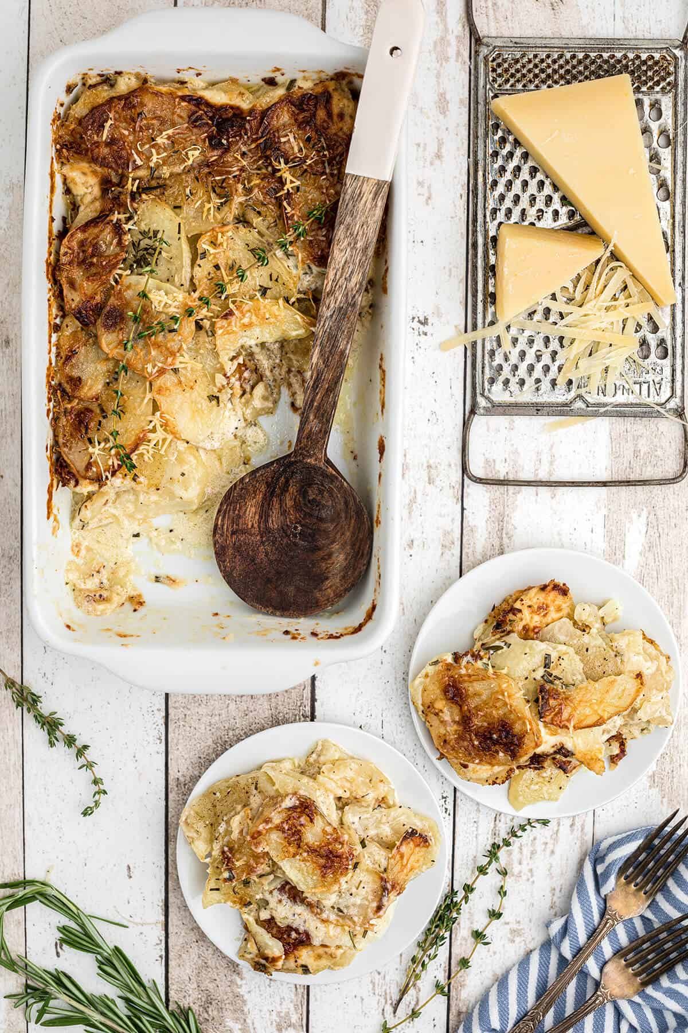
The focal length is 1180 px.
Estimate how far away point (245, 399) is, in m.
0.651
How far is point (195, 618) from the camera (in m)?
0.661
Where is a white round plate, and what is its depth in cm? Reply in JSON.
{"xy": [300, 746], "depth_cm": 69.5}
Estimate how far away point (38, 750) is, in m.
0.715
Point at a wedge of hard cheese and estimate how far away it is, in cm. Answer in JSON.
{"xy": [597, 166], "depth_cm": 66.5}
